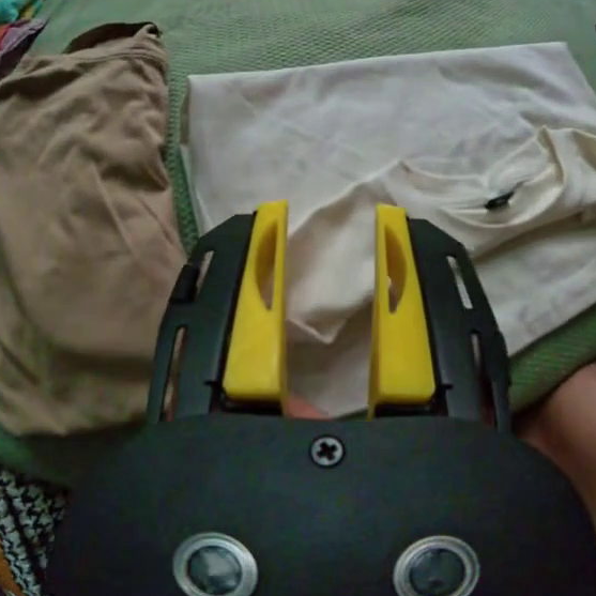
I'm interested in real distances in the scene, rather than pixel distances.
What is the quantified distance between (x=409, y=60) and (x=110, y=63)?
12.59 inches

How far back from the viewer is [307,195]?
0.758 ft

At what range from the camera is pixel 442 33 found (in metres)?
0.25

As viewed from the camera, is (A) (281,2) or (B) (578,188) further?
(A) (281,2)

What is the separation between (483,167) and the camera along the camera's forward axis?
0.765 feet

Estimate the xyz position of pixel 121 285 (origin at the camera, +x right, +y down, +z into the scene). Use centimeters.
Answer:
(-13.4, -0.4, 21.0)

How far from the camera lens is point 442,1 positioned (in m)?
0.25

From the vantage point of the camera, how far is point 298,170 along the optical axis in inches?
9.16

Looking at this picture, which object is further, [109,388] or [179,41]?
[179,41]

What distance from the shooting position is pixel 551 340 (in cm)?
22.1

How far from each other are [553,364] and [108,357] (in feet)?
1.26

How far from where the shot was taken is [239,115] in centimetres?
22.0

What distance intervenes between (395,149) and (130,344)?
10.84 inches

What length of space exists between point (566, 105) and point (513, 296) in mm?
256

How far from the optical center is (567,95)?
8.17 inches

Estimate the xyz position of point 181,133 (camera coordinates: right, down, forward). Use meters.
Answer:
(-0.114, -0.147, 0.242)

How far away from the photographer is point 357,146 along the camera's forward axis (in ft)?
0.79

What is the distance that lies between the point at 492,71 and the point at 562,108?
10.0 centimetres

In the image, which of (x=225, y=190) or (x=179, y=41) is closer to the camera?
(x=225, y=190)

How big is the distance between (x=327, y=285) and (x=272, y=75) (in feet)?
0.67

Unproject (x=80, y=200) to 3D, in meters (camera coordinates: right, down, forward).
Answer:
(-0.179, -0.067, 0.201)
